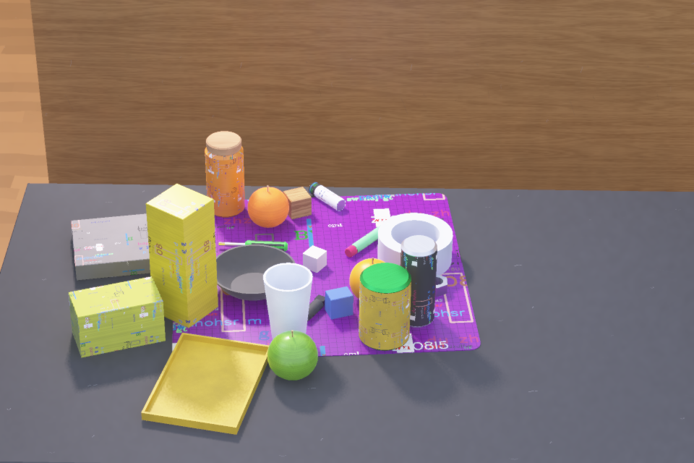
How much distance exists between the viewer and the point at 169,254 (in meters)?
2.503

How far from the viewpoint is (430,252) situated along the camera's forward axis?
2.493 metres

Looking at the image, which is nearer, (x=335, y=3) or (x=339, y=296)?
(x=339, y=296)

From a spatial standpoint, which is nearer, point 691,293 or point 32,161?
point 691,293

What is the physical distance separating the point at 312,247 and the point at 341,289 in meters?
0.133

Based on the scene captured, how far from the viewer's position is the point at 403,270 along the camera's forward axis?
249.3 centimetres

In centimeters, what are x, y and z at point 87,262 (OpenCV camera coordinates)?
(-39.7, 4.7, 264.8)

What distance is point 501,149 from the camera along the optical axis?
309.9cm

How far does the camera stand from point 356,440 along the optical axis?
235.2cm

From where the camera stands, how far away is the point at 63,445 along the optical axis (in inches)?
92.08

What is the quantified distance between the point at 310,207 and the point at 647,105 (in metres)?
0.660

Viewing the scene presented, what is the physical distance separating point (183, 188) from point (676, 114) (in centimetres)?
98.9

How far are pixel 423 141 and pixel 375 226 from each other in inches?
13.91

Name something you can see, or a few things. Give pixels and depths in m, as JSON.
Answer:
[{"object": "can", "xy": [384, 306], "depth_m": 2.466}, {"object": "cup", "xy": [288, 296], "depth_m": 2.461}]

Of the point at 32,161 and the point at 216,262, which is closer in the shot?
the point at 216,262

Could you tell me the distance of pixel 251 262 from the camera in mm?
2674

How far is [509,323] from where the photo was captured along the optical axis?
8.447 feet

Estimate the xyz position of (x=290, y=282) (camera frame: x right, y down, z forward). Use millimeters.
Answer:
(-82, 74, 2524)
